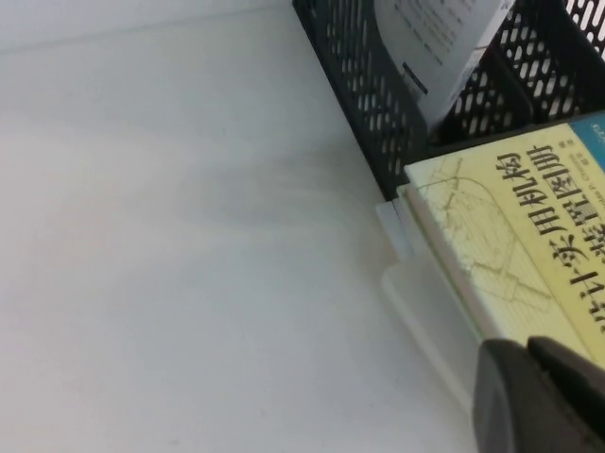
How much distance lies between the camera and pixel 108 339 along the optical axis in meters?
0.401

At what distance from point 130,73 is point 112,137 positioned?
0.246 feet

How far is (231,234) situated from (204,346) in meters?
0.094

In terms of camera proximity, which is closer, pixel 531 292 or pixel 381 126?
pixel 531 292

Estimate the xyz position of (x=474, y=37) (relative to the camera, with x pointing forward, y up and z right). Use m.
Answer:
(0.367, 0.126, 0.112)

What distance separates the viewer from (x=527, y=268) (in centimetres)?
29.8

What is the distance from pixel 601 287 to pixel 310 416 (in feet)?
0.655

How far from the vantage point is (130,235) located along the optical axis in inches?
17.44

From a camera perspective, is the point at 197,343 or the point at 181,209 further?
the point at 181,209

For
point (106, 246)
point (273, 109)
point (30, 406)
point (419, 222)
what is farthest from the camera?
point (273, 109)

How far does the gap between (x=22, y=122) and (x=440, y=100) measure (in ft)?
1.124

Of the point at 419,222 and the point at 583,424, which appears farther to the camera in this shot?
the point at 419,222

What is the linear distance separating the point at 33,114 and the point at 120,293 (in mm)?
187

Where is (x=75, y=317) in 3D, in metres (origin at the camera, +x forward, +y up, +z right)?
(0.406, -0.059, -0.158)

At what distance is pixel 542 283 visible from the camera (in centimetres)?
29.5

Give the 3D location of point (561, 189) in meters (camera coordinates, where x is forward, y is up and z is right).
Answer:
(0.328, 0.026, 0.150)

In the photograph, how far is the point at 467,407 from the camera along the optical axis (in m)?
0.348

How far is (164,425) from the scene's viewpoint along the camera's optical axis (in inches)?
14.83

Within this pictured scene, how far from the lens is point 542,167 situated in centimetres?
33.5

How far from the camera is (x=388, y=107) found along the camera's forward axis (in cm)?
45.0

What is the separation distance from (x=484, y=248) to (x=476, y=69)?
0.672 ft

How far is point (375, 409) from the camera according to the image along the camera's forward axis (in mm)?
396

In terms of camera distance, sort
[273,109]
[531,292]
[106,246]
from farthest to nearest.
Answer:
1. [273,109]
2. [106,246]
3. [531,292]
